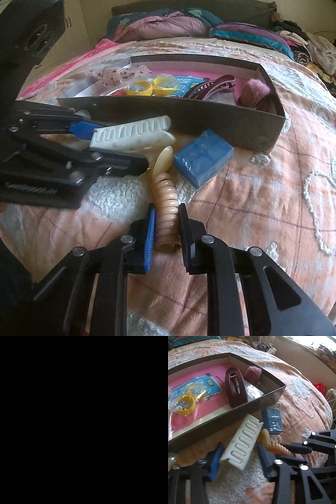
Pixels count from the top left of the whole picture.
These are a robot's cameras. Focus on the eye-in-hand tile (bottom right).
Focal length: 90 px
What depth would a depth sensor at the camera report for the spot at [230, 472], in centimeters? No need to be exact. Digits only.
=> 10
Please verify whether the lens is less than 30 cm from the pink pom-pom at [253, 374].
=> Yes
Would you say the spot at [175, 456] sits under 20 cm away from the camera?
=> Yes
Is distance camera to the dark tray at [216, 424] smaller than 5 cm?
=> No
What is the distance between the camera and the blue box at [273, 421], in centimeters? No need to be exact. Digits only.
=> 14
